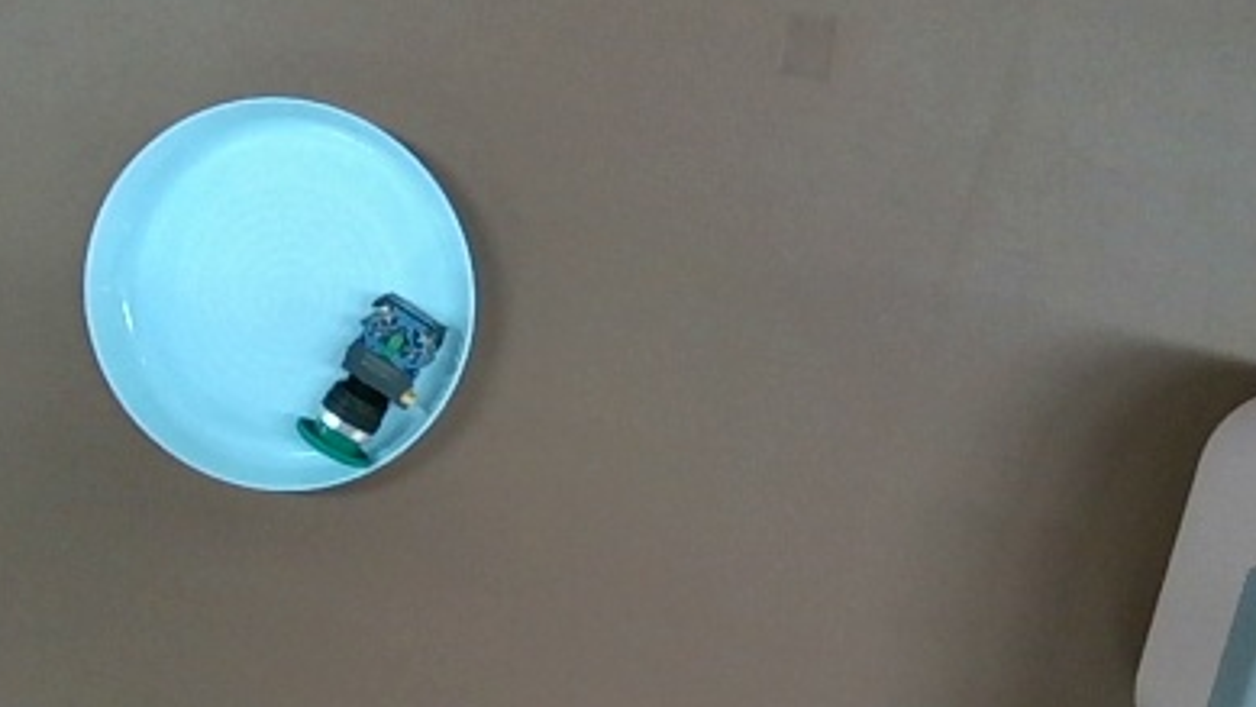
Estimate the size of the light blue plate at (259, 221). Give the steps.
Real size ≈ 18.5 cm
Edge pixels: (139, 154), (420, 434)
Apparent size = √((420 − 139)² + (434 − 154)²) = 397 px
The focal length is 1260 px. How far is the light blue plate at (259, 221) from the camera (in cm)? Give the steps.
Depth = focal length × real size ÷ apparent size = 1260 × 18.5 ÷ 397 = 58.7 cm
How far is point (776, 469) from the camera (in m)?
0.606
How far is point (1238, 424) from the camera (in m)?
0.558
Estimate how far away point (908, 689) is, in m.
0.617
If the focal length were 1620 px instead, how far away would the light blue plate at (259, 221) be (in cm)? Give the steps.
Depth = focal length × real size ÷ apparent size = 1620 × 18.5 ÷ 397 = 75.5 cm
